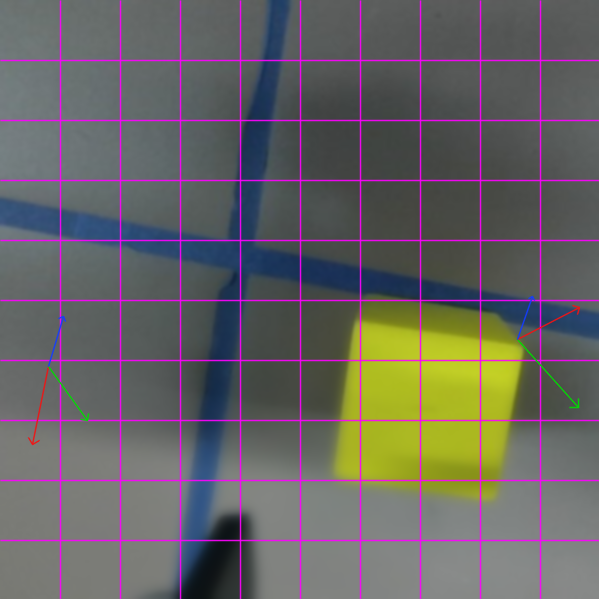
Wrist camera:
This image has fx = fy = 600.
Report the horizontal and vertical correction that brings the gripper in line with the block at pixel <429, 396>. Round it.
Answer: 0 centimeters to the left, then 3 centimeters up
